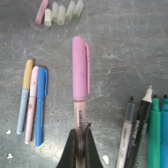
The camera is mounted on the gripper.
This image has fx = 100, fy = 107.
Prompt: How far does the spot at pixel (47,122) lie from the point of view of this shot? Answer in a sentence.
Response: The spot at pixel (47,122) sits about 7.2 inches away.

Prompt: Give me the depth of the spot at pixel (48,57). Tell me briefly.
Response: Maybe 8.1 inches.

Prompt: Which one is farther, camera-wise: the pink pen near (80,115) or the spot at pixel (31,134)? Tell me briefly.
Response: Probably the spot at pixel (31,134).

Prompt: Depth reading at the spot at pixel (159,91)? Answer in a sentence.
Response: I'd say 6.8 inches.

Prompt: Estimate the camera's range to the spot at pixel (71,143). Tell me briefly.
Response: About 3.0 inches.

